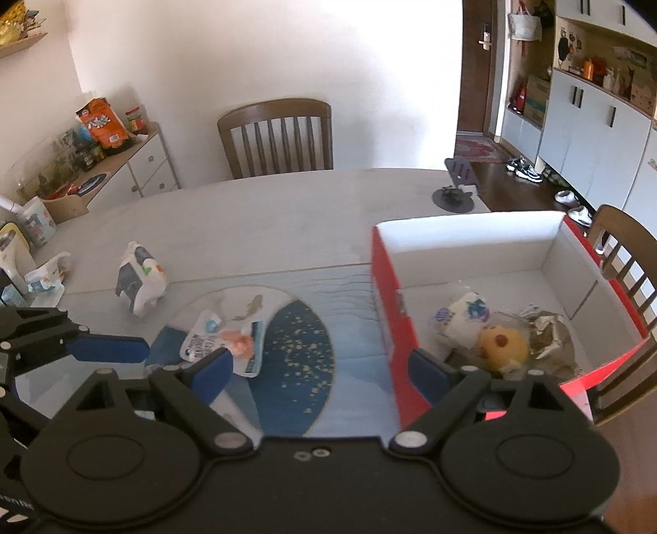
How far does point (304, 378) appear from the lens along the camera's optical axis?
0.319 m

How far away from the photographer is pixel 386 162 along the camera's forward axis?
125.9 centimetres

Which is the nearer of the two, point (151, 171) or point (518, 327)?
point (518, 327)

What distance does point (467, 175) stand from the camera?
469 millimetres

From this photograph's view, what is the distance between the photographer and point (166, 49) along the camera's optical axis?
814mm

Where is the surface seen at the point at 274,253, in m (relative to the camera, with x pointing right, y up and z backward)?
(-0.071, 0.042, -0.459)

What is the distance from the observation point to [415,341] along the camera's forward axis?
0.216m

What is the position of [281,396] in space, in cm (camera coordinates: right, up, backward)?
(-4.3, -12.1, -30.7)

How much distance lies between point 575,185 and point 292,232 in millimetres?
2202

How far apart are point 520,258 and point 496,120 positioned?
2827 mm

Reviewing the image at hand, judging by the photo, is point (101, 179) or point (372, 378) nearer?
point (372, 378)

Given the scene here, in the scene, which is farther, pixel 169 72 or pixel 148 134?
pixel 148 134

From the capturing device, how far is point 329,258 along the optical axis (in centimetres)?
44.3

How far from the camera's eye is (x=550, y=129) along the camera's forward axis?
163.0 centimetres

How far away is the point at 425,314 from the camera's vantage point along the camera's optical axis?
1.169 feet

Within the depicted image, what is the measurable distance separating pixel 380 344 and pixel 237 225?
12.85 inches

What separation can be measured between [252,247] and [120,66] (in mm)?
1152

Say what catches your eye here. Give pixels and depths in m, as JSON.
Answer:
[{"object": "yellow spotted ball", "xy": [502, 343], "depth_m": 0.253}]
